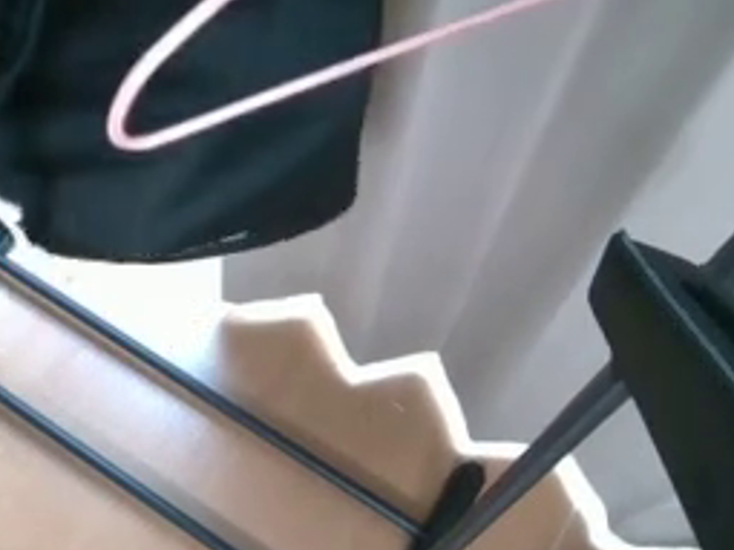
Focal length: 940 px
camera-to-surface at x=367, y=390 distance (metres) = 1.30
the surface at x=715, y=33–the surface at x=367, y=390 distance (metres) = 0.75
extra depth of the surface at x=341, y=459 over the surface at x=715, y=33 (metres) = 0.59
measured distance the surface at x=205, y=534 to the surface at x=404, y=488 (metres) = 0.27
the surface at x=580, y=18 observed depth (metres) = 0.72
distance from camera to the surface at x=404, y=488 (metres) = 1.25
spatial distance the surface at x=427, y=502 to the surface at x=341, y=459 (metres) = 0.12
